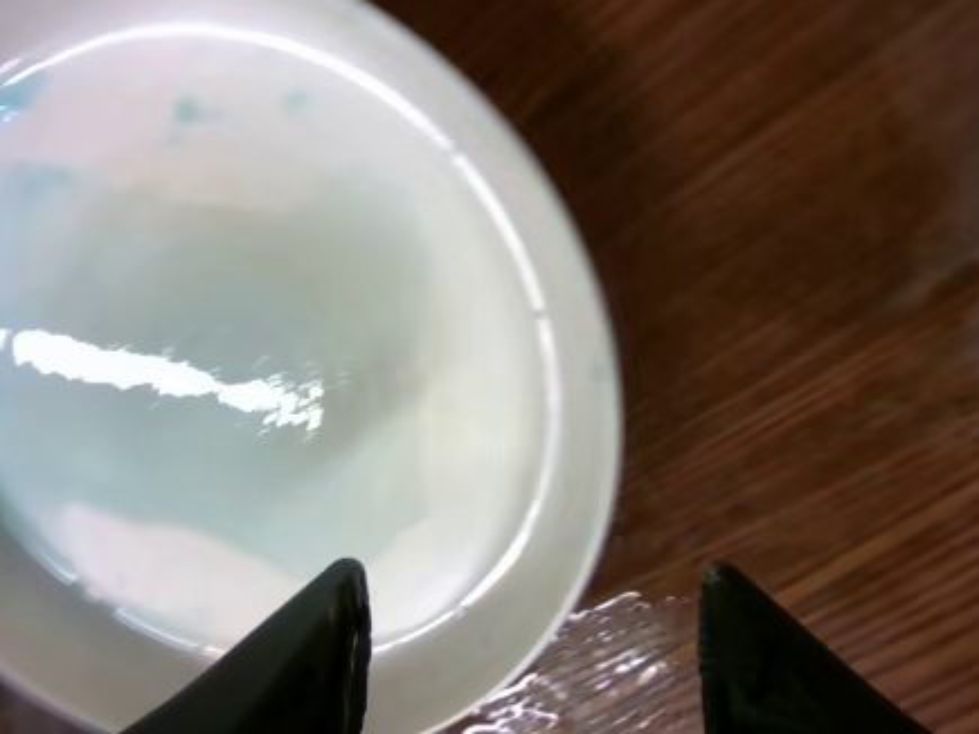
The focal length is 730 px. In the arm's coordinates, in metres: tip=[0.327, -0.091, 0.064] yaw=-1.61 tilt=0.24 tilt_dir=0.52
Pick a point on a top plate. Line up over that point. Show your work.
Top plate: at (192, 208)
Where the gripper would land: (571, 426)
Error right in the picture ≈ -0.086 m
Error up in the picture ≈ 0.045 m
Picture right, in the arm's axes = (cos(yaw), sin(yaw)) = (cos(-1.61), sin(-1.61)) = (-0.039, -0.999)
Picture up, in the arm's axes = (-sin(yaw), cos(yaw)) = (0.999, -0.039)
Move = error right × picture right + error up × picture up = -0.086 × (-0.039, -0.999) + 0.045 × (0.999, -0.039) = (0.048, 0.084) m
New position = tip + move = (0.327, -0.091) + (0.048, 0.084) = (0.375, -0.007) m
Length of the move = √(0.048² + 0.084²) = 0.097 m
Lined up before the move (within 0.02 m)? 0.097 ≥ 0.02, so no
